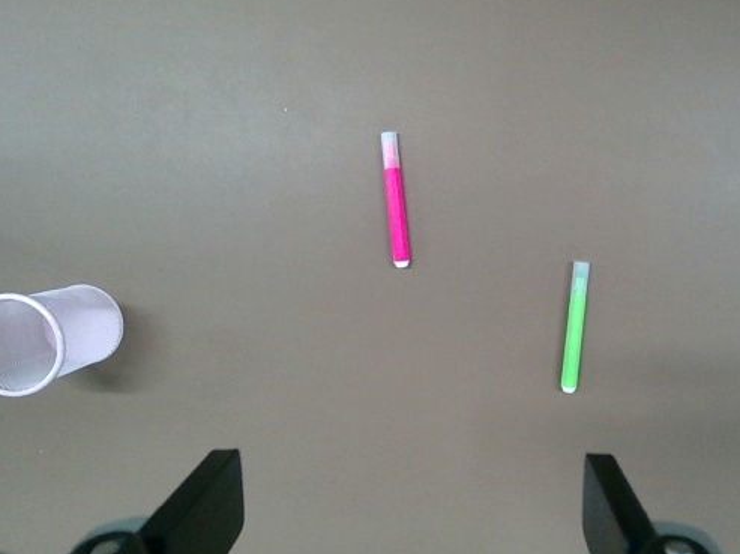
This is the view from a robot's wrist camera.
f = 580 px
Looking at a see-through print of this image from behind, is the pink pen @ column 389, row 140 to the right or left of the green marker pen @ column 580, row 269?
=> Right.
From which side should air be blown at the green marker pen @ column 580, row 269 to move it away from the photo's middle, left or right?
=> Left.
